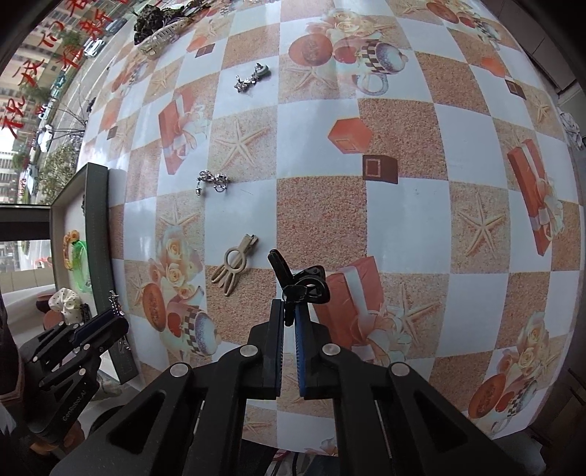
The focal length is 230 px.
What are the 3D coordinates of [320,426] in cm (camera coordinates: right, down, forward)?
(3.1, 16.1, 15.7)

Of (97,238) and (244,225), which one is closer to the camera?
(244,225)

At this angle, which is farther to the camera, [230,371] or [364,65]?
[364,65]

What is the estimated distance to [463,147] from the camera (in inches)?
4.66

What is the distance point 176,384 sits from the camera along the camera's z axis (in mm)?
53

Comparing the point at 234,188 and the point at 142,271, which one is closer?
the point at 234,188

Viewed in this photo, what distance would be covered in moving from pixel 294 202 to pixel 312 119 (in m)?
0.068

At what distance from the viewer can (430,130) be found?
12.5cm

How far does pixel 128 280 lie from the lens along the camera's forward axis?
215 mm

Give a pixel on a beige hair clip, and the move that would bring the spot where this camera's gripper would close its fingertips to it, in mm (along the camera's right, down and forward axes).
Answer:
[234, 264], offset (-41, -26, 40)

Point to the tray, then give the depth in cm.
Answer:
(95,204), 20.2 cm

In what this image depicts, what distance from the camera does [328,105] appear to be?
0.146 m

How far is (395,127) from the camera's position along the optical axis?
0.134m

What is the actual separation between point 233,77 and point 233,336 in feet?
0.793

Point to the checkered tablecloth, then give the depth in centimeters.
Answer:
(403, 204), 13.7 centimeters

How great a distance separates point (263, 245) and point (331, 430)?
0.178 meters

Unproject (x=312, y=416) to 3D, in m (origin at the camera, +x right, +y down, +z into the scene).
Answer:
(0.023, 0.148, 0.159)

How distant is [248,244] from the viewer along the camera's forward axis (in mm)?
159

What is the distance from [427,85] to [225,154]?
0.605 ft

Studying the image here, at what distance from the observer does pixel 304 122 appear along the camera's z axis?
152mm
